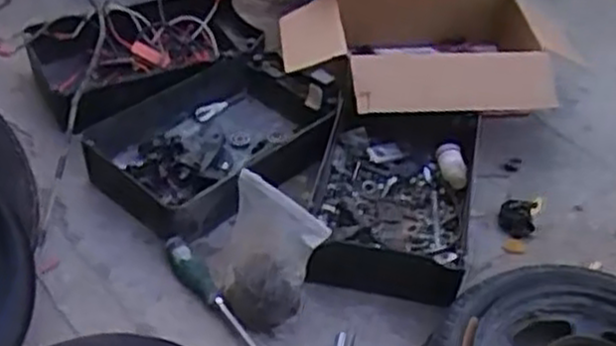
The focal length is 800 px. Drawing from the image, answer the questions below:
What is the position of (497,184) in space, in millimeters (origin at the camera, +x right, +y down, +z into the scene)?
(292, 19, 1220)

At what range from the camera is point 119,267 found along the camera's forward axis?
3.484 feet

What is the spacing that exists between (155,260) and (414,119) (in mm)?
444

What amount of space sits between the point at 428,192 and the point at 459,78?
0.18m

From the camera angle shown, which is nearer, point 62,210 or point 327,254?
point 327,254

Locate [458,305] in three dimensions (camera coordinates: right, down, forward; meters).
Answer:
(0.183, 0.161, 0.952)

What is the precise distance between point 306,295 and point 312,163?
0.29m

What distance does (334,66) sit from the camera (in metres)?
1.23

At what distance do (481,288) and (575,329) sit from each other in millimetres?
124

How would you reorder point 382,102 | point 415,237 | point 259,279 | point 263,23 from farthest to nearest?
1. point 263,23
2. point 382,102
3. point 415,237
4. point 259,279

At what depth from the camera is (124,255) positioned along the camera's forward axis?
1074mm

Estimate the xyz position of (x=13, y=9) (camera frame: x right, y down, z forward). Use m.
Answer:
(-0.583, -0.323, 1.611)

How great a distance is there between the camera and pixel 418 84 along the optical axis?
1197 mm

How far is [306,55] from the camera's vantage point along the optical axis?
1293mm

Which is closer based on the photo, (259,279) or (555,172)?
(259,279)

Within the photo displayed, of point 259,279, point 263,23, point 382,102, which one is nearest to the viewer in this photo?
point 259,279

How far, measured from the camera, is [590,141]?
1339 millimetres

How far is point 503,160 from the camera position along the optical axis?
1265 mm

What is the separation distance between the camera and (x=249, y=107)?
1.32 meters

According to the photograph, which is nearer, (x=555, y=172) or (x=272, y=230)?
(x=272, y=230)

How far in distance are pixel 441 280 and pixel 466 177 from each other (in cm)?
25.7

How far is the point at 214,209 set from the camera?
110.1 centimetres

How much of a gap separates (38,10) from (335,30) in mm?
660
